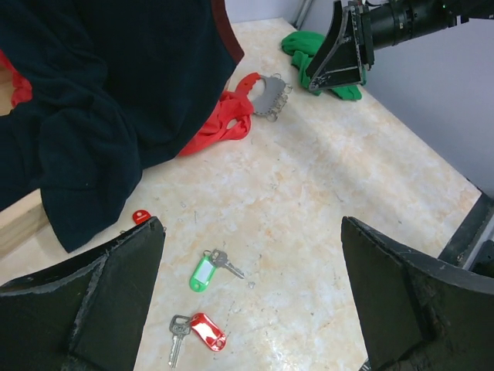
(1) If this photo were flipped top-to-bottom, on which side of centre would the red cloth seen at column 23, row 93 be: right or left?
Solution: left
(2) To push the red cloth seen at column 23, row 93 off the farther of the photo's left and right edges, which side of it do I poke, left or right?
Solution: left
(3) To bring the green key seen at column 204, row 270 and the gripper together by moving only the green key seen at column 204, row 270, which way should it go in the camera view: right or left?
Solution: right
